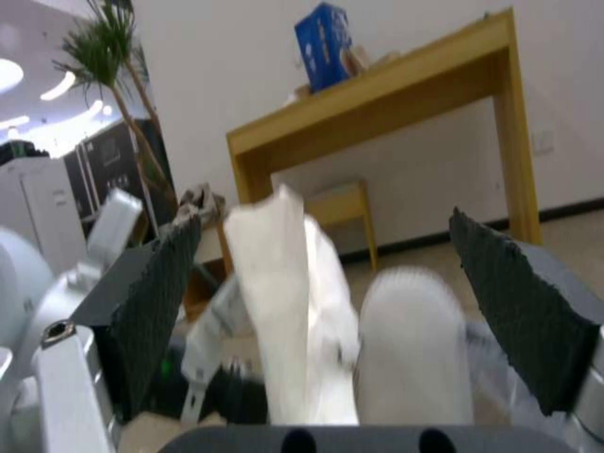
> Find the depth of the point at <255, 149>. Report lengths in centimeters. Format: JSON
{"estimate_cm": 187.7}
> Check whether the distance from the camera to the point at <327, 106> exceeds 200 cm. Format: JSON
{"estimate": false}
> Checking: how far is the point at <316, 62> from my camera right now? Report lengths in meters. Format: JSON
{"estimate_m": 1.654}
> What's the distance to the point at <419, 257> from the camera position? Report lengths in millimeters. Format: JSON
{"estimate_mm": 1772}
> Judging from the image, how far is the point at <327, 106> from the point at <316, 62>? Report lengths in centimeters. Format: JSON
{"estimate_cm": 22.2}
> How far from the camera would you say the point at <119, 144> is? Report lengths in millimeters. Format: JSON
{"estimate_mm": 2637}
